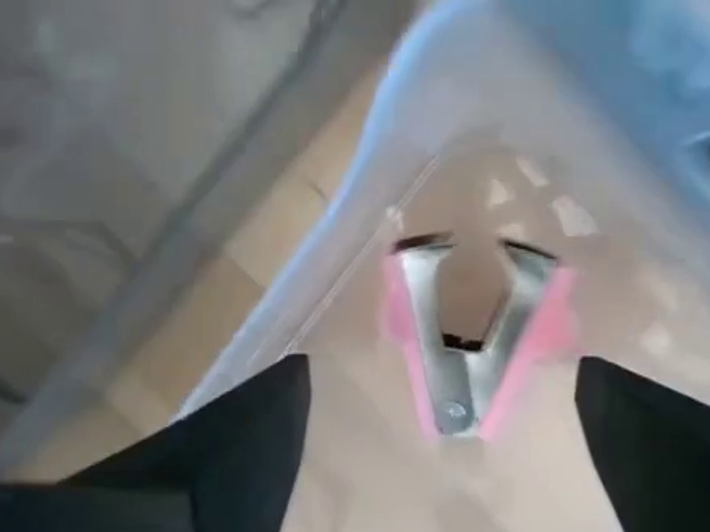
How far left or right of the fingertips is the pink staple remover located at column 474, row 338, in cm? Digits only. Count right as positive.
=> +1.1
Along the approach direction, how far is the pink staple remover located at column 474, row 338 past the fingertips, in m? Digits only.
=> 0.042
